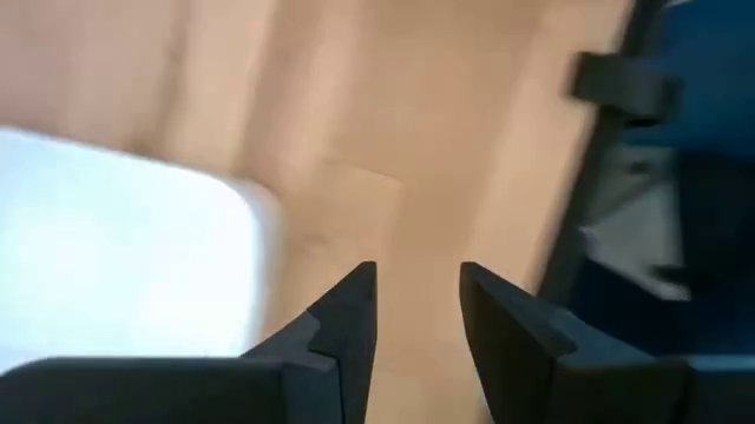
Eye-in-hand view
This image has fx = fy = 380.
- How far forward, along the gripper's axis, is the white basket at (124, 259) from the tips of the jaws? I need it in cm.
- 10.3 cm
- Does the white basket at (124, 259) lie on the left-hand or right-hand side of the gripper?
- left
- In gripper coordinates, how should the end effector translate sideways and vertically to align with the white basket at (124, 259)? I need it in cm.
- 16.1 cm to the left, 4.5 cm down
